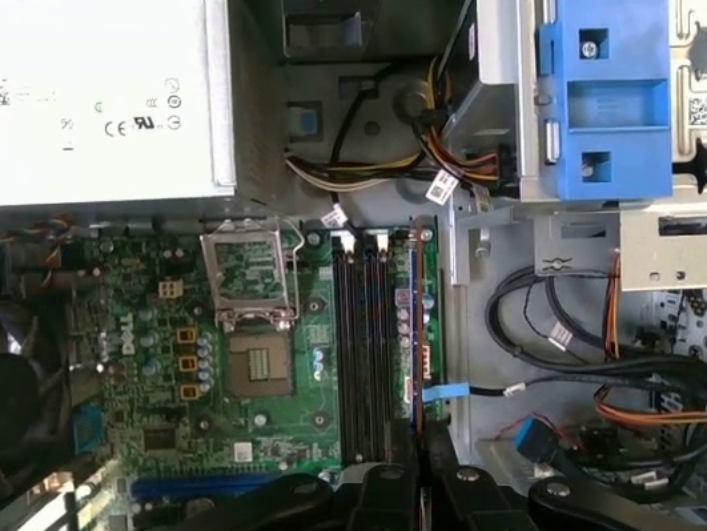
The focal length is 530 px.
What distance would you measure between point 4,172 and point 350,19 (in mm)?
140

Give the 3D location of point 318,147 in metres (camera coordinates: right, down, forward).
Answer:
(-0.022, -0.077, 0.346)

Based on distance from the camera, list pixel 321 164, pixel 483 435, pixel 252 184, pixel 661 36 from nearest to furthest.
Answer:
1. pixel 661 36
2. pixel 252 184
3. pixel 321 164
4. pixel 483 435

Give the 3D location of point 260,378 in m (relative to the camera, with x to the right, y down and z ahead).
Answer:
(-0.060, 0.073, 0.343)

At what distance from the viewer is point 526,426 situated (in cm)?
31.6

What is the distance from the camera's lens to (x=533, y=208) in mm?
206

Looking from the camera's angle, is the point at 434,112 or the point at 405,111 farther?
the point at 405,111

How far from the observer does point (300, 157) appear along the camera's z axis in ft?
1.134

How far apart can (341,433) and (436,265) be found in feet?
0.407

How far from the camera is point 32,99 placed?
19.8 cm

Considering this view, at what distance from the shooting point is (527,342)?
35.1cm

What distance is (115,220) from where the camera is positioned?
1.028 feet

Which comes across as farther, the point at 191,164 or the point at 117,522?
the point at 117,522

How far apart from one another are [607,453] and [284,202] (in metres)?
0.249

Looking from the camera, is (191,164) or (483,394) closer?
(191,164)

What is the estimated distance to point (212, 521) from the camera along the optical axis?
3.73 inches

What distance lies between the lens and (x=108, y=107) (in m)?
0.197

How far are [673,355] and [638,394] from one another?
0.213ft

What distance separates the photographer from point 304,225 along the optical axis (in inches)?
13.74

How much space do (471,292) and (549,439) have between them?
0.344ft

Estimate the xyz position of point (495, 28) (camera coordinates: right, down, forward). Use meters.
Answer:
(0.052, -0.087, 0.190)

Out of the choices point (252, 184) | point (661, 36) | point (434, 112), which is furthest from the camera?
point (434, 112)

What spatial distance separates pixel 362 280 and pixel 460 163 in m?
0.093
